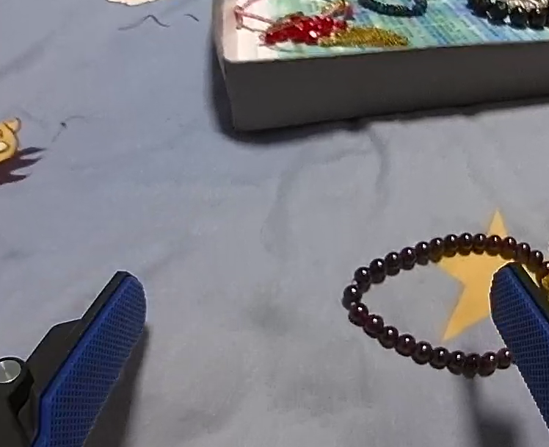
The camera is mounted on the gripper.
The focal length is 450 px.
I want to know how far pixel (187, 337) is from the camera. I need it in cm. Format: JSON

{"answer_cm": 13.4}

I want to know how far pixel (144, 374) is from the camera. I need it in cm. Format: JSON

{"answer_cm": 12.7}

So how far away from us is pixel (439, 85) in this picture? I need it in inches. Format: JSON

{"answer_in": 7.5}

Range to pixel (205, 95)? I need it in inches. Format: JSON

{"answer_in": 8.9}

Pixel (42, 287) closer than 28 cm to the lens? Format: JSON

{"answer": true}

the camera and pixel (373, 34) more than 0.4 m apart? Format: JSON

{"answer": false}

